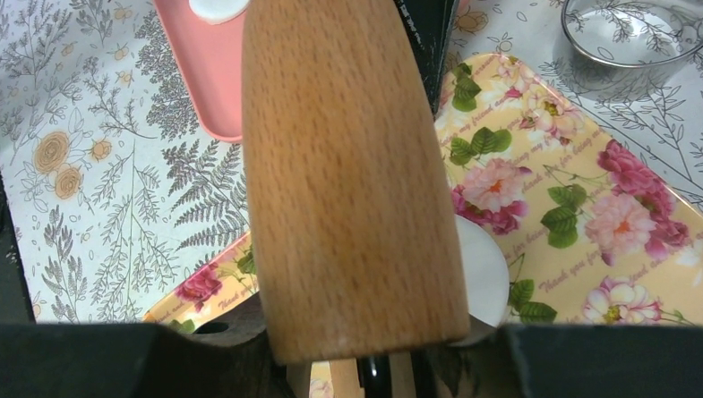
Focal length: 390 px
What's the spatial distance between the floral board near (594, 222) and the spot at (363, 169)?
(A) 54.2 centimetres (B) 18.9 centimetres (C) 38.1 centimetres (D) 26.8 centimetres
B
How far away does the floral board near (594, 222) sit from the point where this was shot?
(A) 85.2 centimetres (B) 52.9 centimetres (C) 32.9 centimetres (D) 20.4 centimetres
D
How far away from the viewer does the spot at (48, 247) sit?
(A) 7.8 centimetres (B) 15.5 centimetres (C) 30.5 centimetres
C
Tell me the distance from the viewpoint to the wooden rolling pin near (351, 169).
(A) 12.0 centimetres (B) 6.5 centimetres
B
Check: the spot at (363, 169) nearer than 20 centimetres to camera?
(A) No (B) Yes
B
